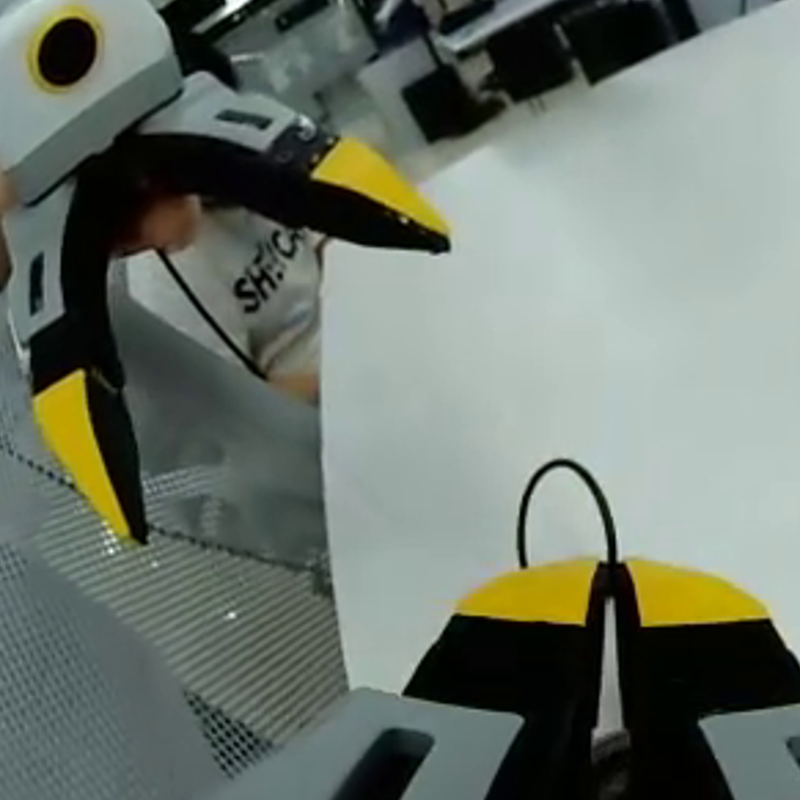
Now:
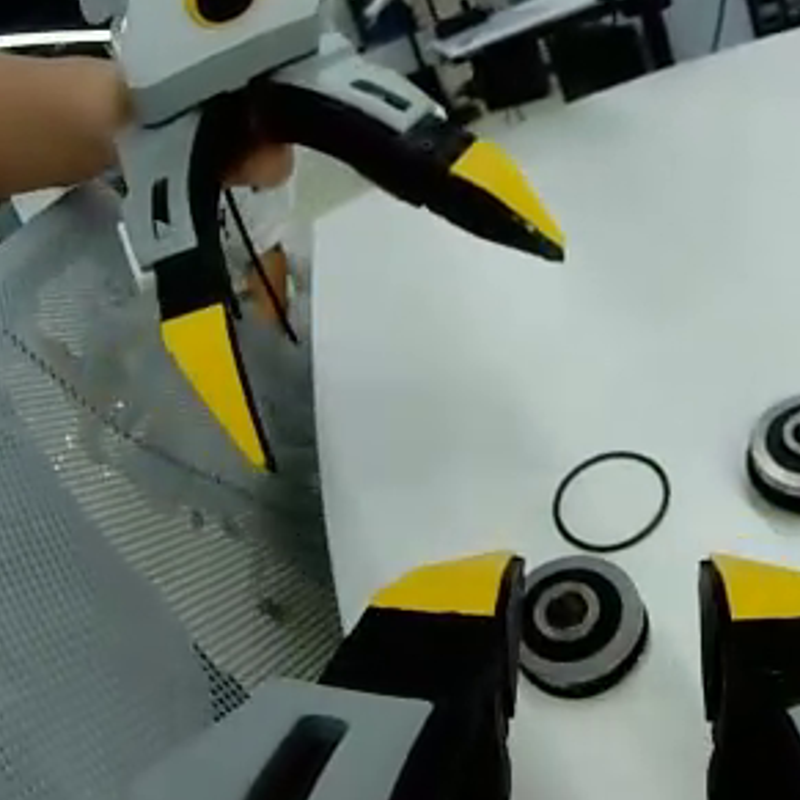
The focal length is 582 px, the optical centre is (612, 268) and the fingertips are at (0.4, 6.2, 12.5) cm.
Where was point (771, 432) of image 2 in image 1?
out of view
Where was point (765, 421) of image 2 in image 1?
out of view
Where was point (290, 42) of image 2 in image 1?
[145, 90]
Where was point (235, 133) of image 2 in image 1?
[124, 195]
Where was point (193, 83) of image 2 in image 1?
[59, 153]
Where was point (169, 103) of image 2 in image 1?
[41, 177]
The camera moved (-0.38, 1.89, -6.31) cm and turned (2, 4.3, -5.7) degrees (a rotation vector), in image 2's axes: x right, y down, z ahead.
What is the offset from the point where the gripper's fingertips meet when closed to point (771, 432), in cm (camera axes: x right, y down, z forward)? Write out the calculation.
Match in image 1: out of view, so can't triangulate
Depth ≈ 18.6 cm
Right of the camera ≈ 5.4 cm
Down from the camera ≈ 5.6 cm
Offset = (right, down, depth) - fingertips = (5.4, 5.6, 18.6) - (0.4, 6.2, 12.5) = (5.0, -0.6, 6.1) cm
Would closing now pinch that exact spot? no
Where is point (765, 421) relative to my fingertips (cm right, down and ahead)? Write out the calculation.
Match in image 1: out of view, so can't triangulate
Depth ≈ 19.0 cm
Right of the camera ≈ 5.3 cm
Down from the camera ≈ 5.3 cm
Offset = (right, down, depth) - fingertips = (5.3, 5.3, 19.0) - (0.4, 6.2, 12.5) = (4.9, -0.9, 6.5) cm
Would closing now pinch that exact spot? no
